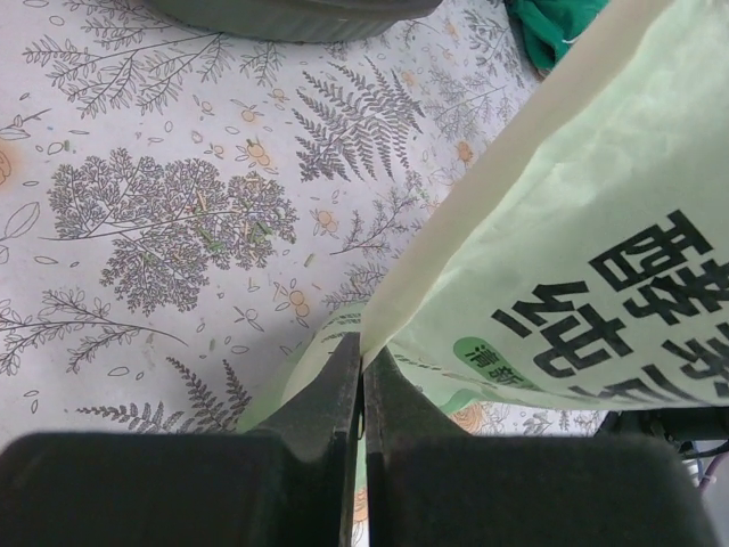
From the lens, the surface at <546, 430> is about 394 millimeters away.
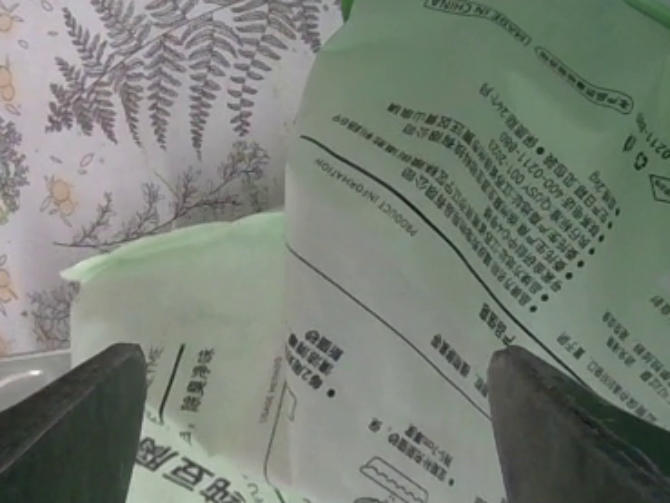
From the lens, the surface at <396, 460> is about 192 millimeters away.
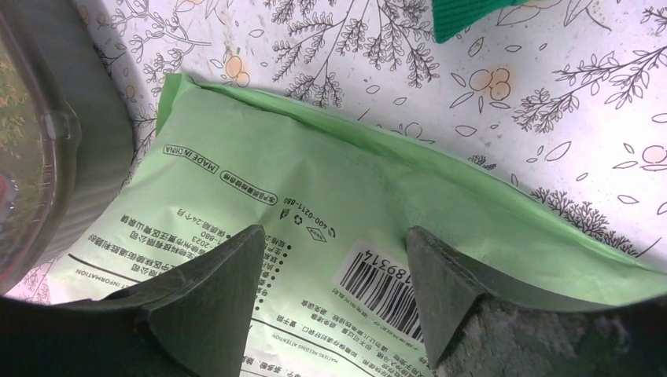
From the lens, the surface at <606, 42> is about 129 millimeters away.
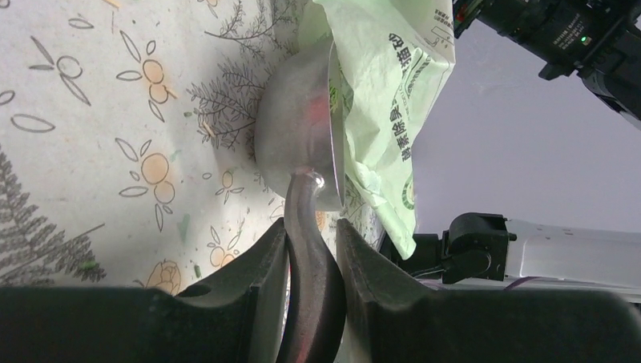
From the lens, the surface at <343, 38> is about 195 millimeters away.
